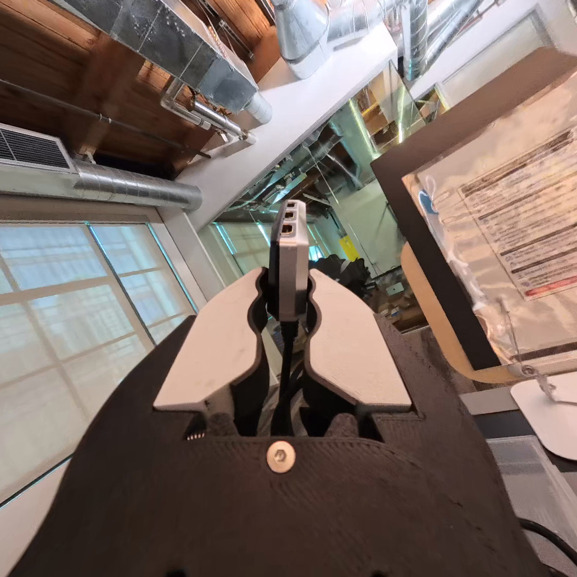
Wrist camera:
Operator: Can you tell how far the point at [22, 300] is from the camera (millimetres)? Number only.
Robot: 2033
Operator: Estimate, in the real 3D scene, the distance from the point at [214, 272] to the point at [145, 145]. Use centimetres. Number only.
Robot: 172.6
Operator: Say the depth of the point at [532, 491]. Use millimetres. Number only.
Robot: 293
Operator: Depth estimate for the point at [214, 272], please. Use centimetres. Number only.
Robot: 332.5
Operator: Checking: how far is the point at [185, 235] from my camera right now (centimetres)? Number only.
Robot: 337.7
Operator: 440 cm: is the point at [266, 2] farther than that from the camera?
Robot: nope
